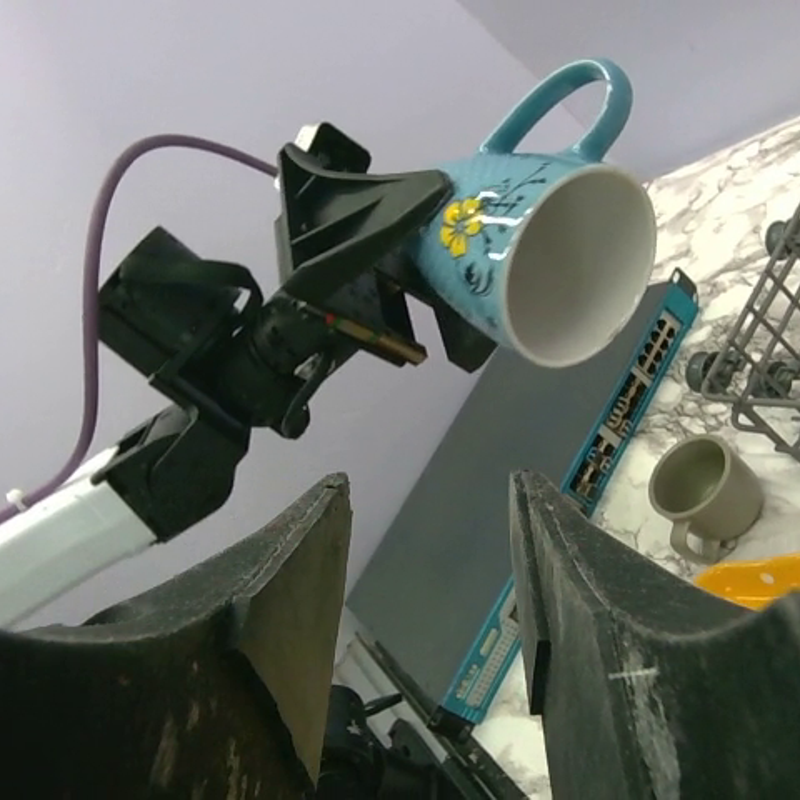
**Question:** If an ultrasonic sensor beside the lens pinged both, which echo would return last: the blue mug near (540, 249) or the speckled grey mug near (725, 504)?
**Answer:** the speckled grey mug

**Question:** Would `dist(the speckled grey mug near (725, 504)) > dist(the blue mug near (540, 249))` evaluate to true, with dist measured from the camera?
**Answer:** yes

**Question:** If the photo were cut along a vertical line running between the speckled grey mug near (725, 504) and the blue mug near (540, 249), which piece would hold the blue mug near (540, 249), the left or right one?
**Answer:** left

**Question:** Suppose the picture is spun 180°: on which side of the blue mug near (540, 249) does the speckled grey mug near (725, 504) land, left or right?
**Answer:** left

